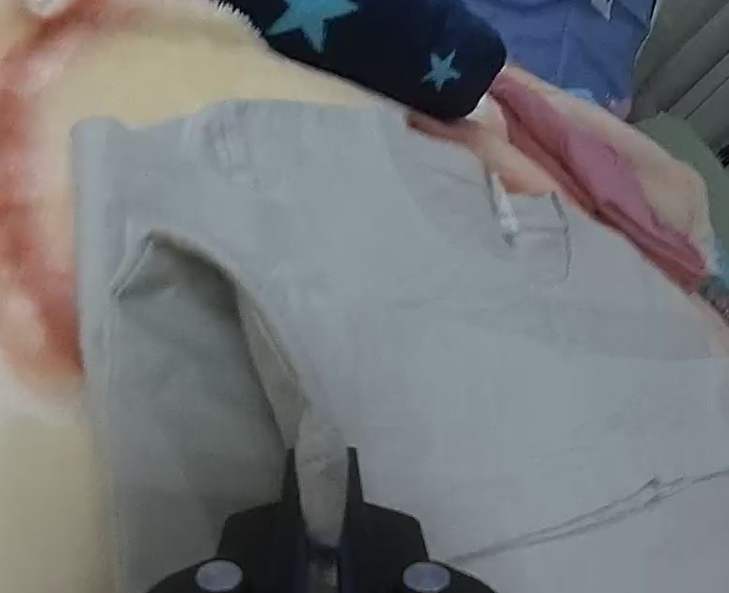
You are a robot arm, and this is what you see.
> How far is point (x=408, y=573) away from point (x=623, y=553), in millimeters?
167 millimeters
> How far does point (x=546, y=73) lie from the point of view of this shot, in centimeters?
109.3 centimeters
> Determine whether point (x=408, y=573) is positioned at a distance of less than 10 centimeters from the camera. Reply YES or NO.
YES
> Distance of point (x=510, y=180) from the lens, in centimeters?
38.2 centimeters
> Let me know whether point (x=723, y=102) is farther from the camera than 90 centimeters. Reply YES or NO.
YES
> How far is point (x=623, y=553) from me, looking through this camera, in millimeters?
199 millimeters
